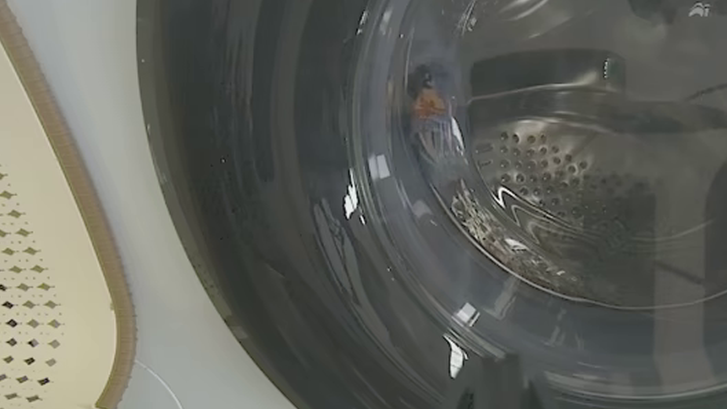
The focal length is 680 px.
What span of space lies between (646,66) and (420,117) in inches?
4.76

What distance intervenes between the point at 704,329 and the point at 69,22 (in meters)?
0.392

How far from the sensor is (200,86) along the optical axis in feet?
1.182

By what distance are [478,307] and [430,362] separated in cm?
4.2

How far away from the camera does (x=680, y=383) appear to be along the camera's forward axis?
34.9 cm

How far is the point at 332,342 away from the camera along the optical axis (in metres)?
0.392

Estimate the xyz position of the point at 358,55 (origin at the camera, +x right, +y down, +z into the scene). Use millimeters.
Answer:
(-1, -74, 353)

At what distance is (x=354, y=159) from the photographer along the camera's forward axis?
373 mm

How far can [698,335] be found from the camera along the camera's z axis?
0.348 metres

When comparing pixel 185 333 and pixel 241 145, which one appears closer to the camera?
pixel 241 145

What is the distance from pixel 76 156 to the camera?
1.480ft

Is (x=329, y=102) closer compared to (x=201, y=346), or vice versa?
(x=329, y=102)

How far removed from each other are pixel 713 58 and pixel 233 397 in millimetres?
387

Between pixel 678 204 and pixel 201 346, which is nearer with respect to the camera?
pixel 678 204

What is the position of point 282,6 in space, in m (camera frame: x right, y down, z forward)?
(-0.035, -0.091, 0.336)

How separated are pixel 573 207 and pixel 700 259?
7.5cm

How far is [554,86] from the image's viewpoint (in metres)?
0.339

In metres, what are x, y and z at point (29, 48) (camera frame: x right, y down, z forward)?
(-0.181, -0.085, 0.427)

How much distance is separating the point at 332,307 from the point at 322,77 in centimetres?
12.5

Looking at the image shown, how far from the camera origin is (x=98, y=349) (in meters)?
0.473

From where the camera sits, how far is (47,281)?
0.480 meters
